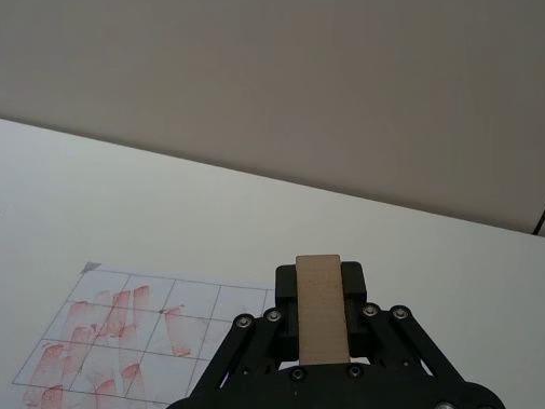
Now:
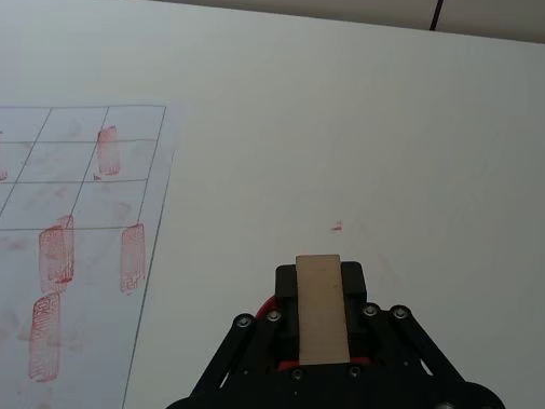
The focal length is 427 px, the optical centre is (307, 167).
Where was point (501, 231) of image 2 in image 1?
out of view
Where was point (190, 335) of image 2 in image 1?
out of view
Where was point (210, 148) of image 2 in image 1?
hidden
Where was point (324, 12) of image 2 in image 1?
[441, 209]
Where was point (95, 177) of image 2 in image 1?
hidden
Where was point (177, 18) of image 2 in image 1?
[317, 205]
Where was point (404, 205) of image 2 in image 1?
out of view
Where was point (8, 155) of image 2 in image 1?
[189, 330]
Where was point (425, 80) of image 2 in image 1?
[538, 289]
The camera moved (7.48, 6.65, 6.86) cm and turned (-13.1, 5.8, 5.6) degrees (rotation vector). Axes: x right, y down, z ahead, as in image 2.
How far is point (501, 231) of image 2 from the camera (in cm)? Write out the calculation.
Same point in image 1: out of view, so can't triangulate
Depth by eye ≈ 25.2 cm
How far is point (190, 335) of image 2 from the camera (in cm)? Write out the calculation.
Same point in image 1: out of view, so can't triangulate
Depth by eye ≈ 21.0 cm
